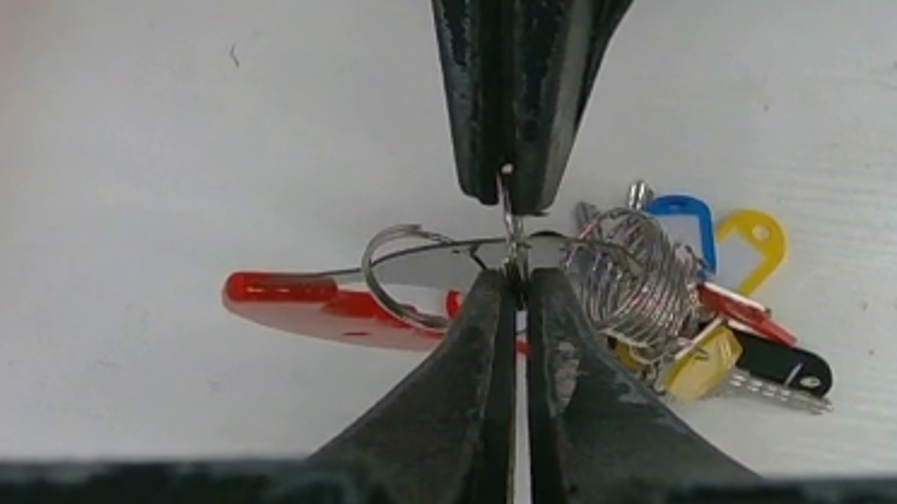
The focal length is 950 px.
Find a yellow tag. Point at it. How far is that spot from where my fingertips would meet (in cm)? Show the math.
Where the fingertips would meet: pixel (520, 286), depth ≈ 14.9 cm
Yellow tag: pixel (758, 227), depth ≈ 30.6 cm
Ahead = object depth − fingertip depth = 30.6 − 14.9 = 15.7 cm
Right of the fingertips ≈ 7.5 cm
Down from the fingertips ≈ 0.1 cm
Straight-line distance = √(ahead² + right² + down²) = √(15.7² + 7.5² + 0.1²) = 17.4 cm
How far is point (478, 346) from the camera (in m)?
0.108
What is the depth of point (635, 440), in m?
0.081
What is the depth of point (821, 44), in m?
0.319
